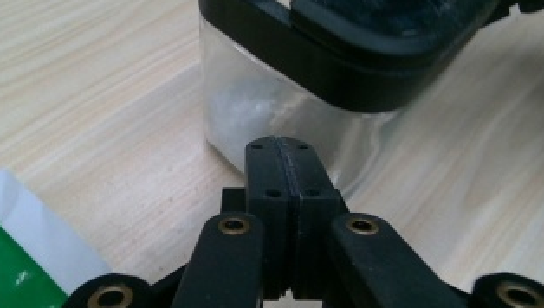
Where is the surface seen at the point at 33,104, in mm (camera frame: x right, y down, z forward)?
(-113, -23, 172)

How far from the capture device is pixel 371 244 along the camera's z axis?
6.8 centimetres

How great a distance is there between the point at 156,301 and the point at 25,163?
0.13m

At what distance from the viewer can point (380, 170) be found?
174mm

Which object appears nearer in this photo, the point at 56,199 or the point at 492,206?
the point at 56,199

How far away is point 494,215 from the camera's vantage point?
0.17 meters

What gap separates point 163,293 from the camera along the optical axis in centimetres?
6.5

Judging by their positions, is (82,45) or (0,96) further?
(82,45)

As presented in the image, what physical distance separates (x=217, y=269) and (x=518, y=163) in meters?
0.18

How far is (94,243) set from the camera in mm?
138

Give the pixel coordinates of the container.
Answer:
(274, 109)

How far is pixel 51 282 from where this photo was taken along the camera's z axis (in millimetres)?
80

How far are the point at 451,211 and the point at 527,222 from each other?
0.03 m

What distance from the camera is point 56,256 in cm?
8.4

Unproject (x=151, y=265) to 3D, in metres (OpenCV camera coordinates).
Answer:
(-0.045, 0.042, 0.136)

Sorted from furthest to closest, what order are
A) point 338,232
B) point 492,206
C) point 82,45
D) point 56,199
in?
1. point 82,45
2. point 492,206
3. point 56,199
4. point 338,232

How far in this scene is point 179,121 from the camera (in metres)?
0.18

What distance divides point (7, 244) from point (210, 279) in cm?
6.2
